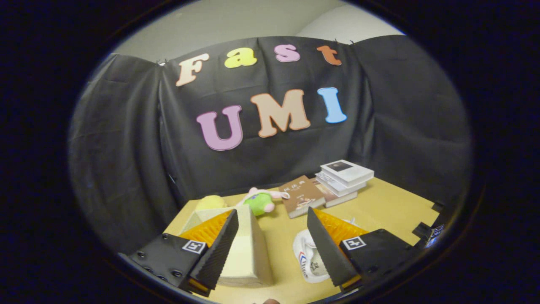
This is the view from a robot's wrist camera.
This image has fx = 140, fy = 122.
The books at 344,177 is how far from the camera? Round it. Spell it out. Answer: Fifty-five centimetres
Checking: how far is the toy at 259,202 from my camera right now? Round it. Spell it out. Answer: Fifty-one centimetres
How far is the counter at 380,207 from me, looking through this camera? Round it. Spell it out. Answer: Thirty-nine centimetres
